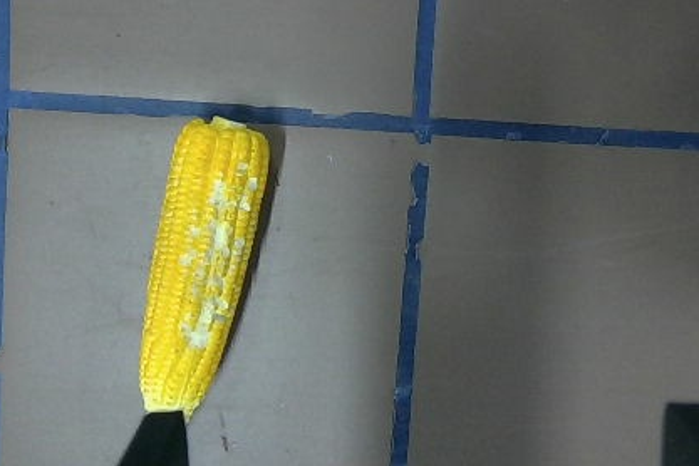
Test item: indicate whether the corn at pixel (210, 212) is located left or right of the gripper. Left
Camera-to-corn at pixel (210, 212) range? 39.7 centimeters
